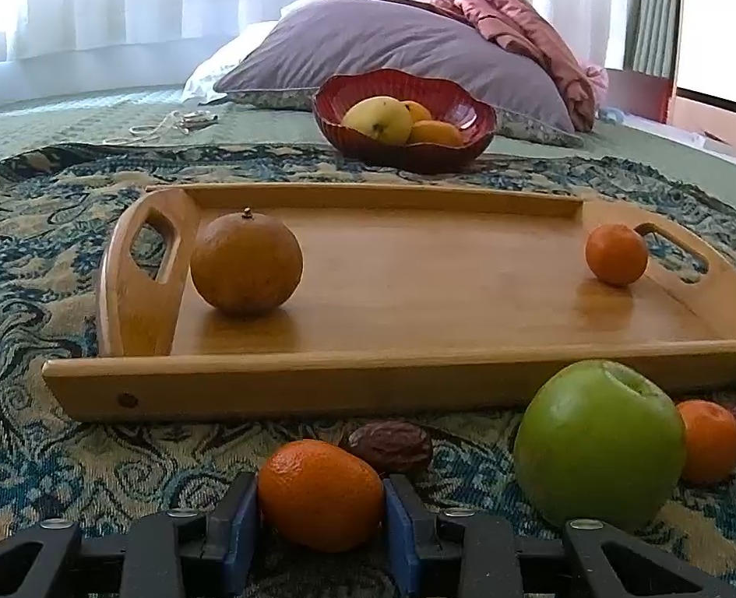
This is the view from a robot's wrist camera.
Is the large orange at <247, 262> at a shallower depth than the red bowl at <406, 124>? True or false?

true

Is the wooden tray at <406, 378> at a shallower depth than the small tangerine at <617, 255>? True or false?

true

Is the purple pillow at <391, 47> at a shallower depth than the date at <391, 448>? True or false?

false

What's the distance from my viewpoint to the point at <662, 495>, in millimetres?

I'd say 153 mm.

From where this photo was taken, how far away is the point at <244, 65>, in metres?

Looks like 1.043 m.

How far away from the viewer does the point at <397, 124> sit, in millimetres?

607 mm or so.

